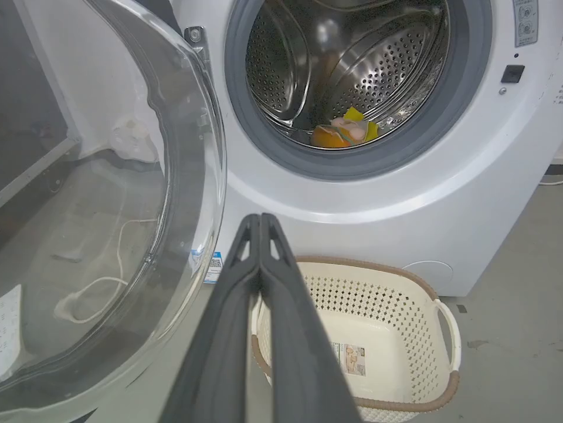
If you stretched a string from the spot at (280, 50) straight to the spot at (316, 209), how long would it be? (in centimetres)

43.6

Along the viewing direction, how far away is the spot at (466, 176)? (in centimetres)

44.9

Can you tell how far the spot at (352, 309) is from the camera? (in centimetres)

61.5

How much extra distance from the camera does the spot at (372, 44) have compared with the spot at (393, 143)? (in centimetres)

21.0

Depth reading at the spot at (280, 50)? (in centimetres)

69.6

